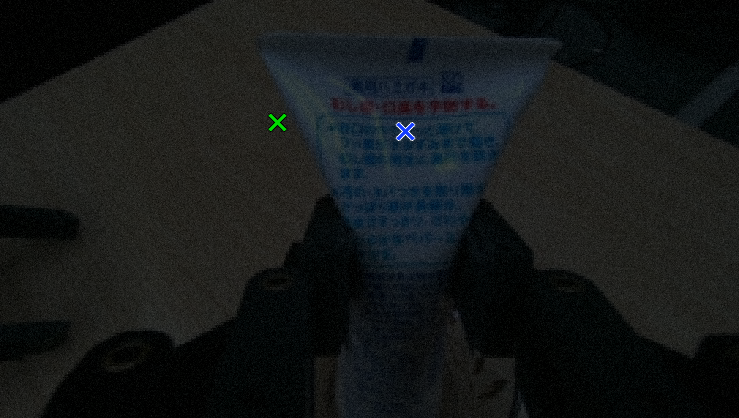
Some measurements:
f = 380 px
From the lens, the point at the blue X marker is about 7.8 centimetres away.
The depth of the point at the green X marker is 30.9 centimetres.
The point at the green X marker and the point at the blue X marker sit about 25.1 centimetres from each other.
